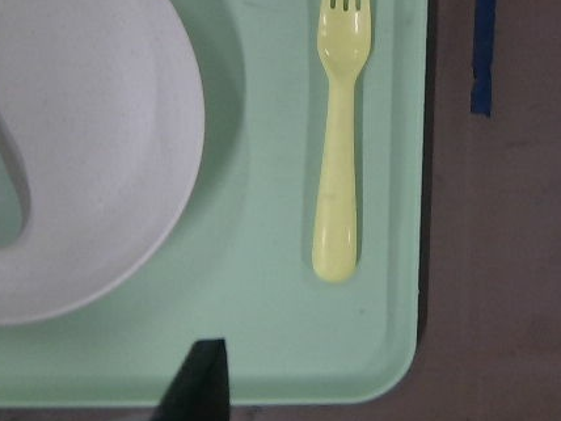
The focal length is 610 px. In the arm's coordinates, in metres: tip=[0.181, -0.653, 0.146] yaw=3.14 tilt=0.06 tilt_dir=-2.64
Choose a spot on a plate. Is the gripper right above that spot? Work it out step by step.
Plate: pixel (95, 83)
Spot straight below the gripper: (374, 228)
Offset right in the picture ≈ -0.130 m
Offset up in the picture ≈ 0.076 m
Picture right, in the arm's axes = (cos(yaw), sin(yaw)) = (cos(3.14), sin(3.14)) = (-1.000, 0.002)
Picture up, in the arm's axes = (-sin(yaw), cos(yaw)) = (-0.002, -1.000)
Move = offset right * picture right + offset up * picture up = -0.130 * (-1.000, 0.002) + 0.076 * (-0.002, -1.000) = (0.130, -0.076) m
New position = tip + move = (0.181, -0.653) + (0.130, -0.076) = (0.311, -0.729) m
Length of the move = sqrt(0.130^2 + (-0.076)^2) = 0.151 m
Lined up (within 0.02 m)? 0.151 >= 0.02, so no
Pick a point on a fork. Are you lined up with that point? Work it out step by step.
Fork: pixel (345, 17)
Spot straight below the gripper: (374, 228)
Offset right in the picture ≈ -0.012 m
Offset up in the picture ≈ 0.104 m
Picture right, in the arm's axes = (cos(yaw), sin(yaw)) = (cos(3.14), sin(3.14)) = (-1.000, 0.002)
Picture up, in the arm's axes = (-sin(yaw), cos(yaw)) = (-0.002, -1.000)
Move = offset right * picture right + offset up * picture up = -0.012 * (-1.000, 0.002) + 0.104 * (-0.002, -1.000) = (0.012, -0.104) m
New position = tip + move = (0.181, -0.653) + (0.012, -0.104) = (0.193, -0.757) m
Length of the move = sqrt(0.012^2 + (-0.104)^2) = 0.105 m
Lined up (within 0.02 m)? 0.105 >= 0.02, so no
